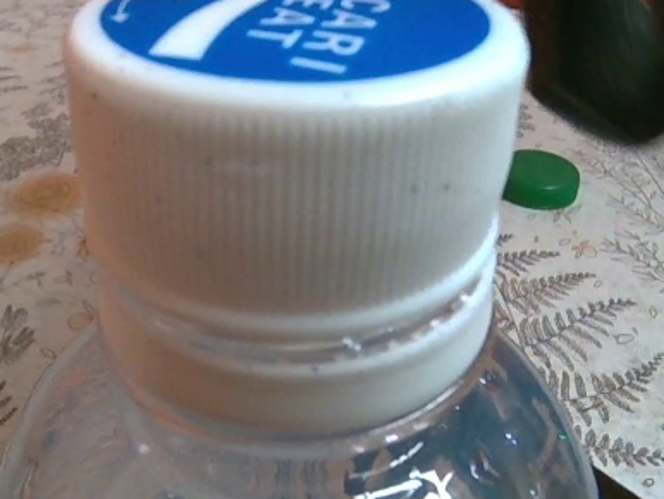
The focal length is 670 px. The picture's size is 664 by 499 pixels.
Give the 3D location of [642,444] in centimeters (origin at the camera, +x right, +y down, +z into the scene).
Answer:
(9.7, 6.1, 21.8)

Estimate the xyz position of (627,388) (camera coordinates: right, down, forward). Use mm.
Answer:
(100, 47, 237)

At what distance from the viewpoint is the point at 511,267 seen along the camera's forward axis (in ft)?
0.944

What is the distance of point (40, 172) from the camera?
13.16 inches

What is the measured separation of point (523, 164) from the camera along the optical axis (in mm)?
336

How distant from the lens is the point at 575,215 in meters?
0.322

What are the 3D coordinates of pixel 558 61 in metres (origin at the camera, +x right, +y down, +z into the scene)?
(0.021, -0.018, 0.065)

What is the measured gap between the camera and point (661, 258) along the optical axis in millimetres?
297

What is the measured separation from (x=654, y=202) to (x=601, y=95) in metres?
0.299

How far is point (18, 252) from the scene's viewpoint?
0.281m

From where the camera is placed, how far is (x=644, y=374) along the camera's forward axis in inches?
9.55

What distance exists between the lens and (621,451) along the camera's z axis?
21.5 cm

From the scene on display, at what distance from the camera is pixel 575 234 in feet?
1.017
